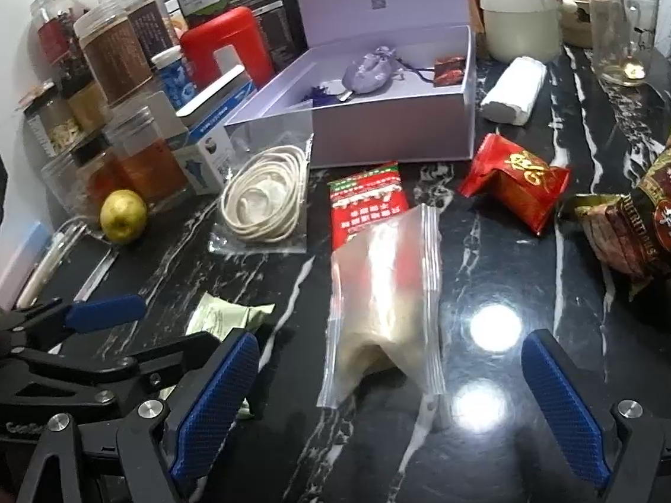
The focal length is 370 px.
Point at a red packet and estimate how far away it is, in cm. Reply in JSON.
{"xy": [366, 197], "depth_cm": 25.7}
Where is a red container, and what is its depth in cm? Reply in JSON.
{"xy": [235, 28], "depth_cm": 34.5}
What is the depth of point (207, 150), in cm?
30.7
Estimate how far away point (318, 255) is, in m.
0.241
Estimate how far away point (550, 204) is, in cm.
20.7
